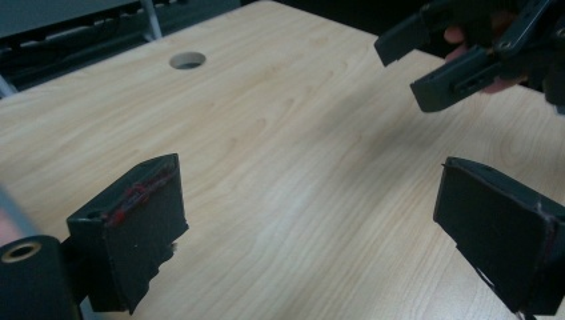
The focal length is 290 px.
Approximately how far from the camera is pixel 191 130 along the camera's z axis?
30.3 cm

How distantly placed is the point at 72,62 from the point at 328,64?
1728mm

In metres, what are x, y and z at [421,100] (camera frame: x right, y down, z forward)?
(0.083, -0.036, 0.172)

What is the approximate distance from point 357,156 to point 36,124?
337 mm

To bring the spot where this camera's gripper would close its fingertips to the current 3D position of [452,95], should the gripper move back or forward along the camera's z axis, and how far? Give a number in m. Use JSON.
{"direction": "forward", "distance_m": 0.052}

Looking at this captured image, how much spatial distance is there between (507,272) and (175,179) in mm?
90

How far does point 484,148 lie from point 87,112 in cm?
42.7

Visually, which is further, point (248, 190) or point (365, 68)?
point (365, 68)

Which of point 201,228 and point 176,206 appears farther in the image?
point 201,228

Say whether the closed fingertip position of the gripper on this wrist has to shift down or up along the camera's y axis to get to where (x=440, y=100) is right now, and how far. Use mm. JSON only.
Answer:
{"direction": "up", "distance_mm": 42}

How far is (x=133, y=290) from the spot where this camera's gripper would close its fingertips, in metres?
0.07

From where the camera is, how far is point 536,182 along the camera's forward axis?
26.4 centimetres

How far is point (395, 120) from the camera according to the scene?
321mm

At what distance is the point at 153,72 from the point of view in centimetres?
37.8

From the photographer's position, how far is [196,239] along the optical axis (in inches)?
8.64

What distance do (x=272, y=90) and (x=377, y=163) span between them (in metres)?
0.16

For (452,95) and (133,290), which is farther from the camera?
(452,95)

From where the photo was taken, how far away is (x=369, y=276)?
0.20 meters

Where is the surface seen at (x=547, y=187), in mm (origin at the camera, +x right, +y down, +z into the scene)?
(240, 25, 261)

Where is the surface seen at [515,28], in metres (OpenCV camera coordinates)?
(0.123, -0.070, 0.152)

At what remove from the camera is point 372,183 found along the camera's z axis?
0.853 feet

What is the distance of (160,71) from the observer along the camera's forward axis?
38.2 cm

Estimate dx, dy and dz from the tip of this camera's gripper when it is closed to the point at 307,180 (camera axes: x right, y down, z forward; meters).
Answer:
(0.012, 0.011, 0.147)

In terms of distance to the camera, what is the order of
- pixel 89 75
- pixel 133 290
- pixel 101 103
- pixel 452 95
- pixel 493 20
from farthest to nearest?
pixel 89 75, pixel 101 103, pixel 493 20, pixel 452 95, pixel 133 290

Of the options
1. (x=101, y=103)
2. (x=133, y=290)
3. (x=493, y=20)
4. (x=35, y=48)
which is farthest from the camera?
(x=35, y=48)

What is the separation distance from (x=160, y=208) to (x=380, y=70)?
1.252 ft

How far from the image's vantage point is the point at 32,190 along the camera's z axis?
24.7 centimetres
